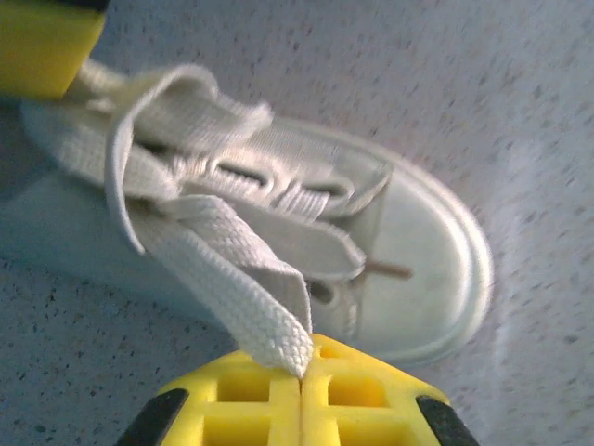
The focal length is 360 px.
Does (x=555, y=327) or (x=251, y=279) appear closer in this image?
(x=251, y=279)

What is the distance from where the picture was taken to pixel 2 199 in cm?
11.0

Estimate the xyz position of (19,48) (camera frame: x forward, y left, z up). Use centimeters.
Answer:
(7.4, 5.7, 3.6)

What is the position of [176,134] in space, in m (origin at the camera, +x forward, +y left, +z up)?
(0.107, 0.036, 0.026)

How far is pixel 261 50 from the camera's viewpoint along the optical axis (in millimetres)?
200

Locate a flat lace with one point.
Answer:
[232,288]

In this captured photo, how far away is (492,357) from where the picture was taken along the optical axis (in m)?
0.167

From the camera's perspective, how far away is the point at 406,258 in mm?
128

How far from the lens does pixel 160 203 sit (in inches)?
3.63

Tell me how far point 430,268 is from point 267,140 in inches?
2.99

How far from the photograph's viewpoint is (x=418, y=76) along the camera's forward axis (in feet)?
0.631

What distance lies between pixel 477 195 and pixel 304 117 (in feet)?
0.318

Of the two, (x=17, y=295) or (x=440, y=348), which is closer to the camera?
(x=440, y=348)

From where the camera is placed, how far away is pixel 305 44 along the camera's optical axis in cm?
19.9

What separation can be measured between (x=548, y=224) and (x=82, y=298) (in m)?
0.237

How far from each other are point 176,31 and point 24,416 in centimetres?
21.6

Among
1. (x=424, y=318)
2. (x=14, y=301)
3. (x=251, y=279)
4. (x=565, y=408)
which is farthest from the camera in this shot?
(x=14, y=301)

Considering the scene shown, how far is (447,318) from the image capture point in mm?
126
